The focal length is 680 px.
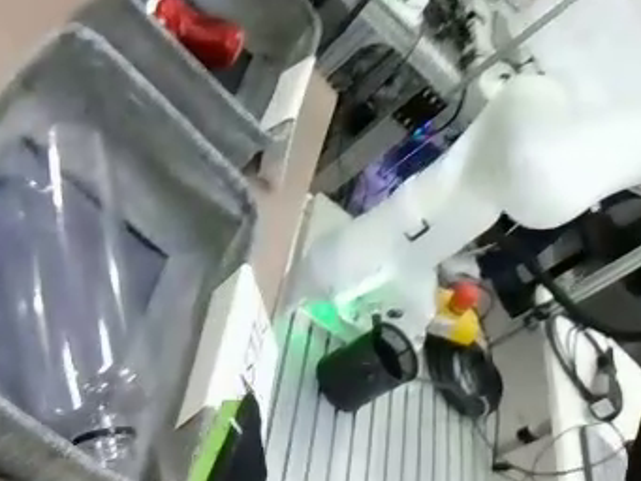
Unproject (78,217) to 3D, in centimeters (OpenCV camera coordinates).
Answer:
(-19.2, -1.9, 51.7)

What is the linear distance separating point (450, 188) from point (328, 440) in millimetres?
341

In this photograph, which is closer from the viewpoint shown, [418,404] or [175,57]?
[175,57]

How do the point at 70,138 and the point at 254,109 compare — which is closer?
the point at 70,138

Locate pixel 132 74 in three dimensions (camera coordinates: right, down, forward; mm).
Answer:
(-144, -125, 494)

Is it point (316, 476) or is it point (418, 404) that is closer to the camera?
point (316, 476)

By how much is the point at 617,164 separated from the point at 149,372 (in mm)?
523

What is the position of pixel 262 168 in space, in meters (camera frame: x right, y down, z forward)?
(-0.064, -0.078, 0.733)

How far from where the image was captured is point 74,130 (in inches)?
20.58

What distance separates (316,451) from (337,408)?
8.1 centimetres

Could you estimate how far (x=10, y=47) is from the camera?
0.558m

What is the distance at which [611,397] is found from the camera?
3.541 ft

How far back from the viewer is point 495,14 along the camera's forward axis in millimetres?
2263

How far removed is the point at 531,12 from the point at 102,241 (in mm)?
1598

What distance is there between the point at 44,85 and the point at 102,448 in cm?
27.5

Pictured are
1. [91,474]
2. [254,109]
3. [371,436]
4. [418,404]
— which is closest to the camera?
[91,474]

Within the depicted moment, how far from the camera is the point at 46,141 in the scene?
518 millimetres

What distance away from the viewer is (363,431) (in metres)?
0.850

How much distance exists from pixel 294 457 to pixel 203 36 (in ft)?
1.520

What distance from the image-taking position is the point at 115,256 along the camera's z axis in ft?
1.727

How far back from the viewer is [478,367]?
1060mm

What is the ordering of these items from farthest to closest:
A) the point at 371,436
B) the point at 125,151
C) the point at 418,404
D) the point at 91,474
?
the point at 418,404 > the point at 371,436 > the point at 125,151 > the point at 91,474

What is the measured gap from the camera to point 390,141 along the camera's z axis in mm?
2098
